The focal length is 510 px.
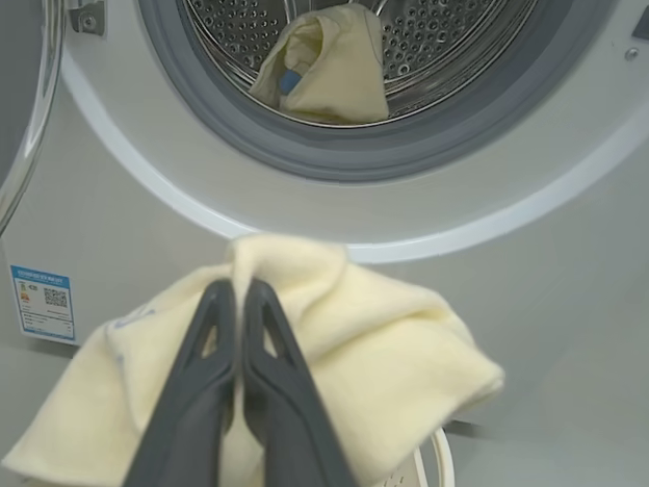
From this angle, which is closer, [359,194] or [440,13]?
[359,194]

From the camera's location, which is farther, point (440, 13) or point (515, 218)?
point (440, 13)

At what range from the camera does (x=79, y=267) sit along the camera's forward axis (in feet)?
1.642

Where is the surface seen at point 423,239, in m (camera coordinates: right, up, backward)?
(0.089, 0.004, -0.493)

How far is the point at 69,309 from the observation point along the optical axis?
54.3 cm

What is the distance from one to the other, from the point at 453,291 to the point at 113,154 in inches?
13.31

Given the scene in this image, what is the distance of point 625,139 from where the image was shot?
0.423m

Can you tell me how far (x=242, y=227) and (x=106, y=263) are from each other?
5.88 inches

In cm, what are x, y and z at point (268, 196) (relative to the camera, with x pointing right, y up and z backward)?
(-5.1, 4.3, -46.9)

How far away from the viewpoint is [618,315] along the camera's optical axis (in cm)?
92.2

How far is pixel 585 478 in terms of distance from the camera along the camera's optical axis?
66.2 centimetres

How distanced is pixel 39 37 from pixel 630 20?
0.384 metres

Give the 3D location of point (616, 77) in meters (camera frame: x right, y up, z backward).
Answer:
(0.212, 0.122, -0.405)

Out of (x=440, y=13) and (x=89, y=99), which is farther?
(x=440, y=13)

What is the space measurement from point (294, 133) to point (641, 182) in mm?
276

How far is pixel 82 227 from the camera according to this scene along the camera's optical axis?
0.467 meters

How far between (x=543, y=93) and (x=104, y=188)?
14.53 inches

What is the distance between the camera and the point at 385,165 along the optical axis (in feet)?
1.483

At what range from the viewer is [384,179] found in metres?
0.462

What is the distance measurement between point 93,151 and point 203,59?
4.87 inches

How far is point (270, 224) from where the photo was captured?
482mm
